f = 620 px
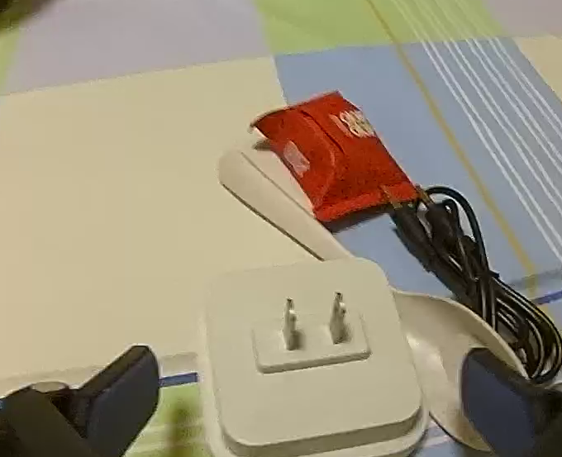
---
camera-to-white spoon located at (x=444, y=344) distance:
19 cm
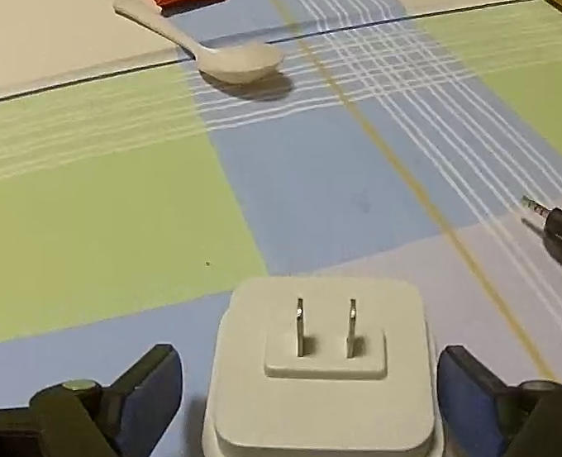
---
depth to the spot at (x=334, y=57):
32 cm
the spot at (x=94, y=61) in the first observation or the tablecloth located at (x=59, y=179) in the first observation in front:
the tablecloth located at (x=59, y=179) in the first observation
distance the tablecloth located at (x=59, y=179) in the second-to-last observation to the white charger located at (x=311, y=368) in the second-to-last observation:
15 cm
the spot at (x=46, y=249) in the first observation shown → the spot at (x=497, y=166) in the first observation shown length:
19 cm
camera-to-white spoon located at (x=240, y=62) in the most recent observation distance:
30 cm
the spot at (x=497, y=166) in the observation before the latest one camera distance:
26 cm
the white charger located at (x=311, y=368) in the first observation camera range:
16 cm
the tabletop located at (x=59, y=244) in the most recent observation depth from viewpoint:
23 cm
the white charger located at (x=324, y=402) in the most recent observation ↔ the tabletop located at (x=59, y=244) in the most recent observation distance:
14 cm
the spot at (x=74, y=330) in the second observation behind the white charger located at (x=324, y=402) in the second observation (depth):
6 cm
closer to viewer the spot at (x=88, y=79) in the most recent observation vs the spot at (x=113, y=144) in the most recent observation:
the spot at (x=113, y=144) in the most recent observation
